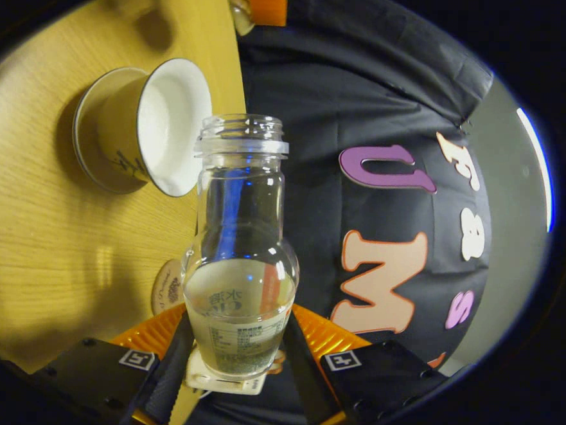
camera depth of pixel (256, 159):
76 millimetres.
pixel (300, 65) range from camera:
570 millimetres.
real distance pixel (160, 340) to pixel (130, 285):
121 millimetres.
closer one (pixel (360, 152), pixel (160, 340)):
Pixel (160, 340).
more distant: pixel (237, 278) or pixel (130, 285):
Pixel (130, 285).
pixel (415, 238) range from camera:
557 millimetres.
